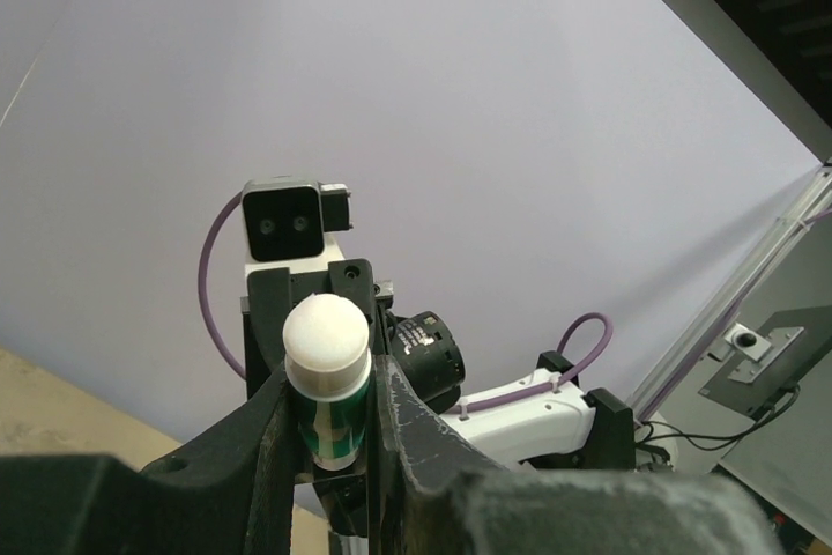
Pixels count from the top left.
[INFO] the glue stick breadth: 1.7 centimeters
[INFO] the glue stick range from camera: 10.2 centimeters
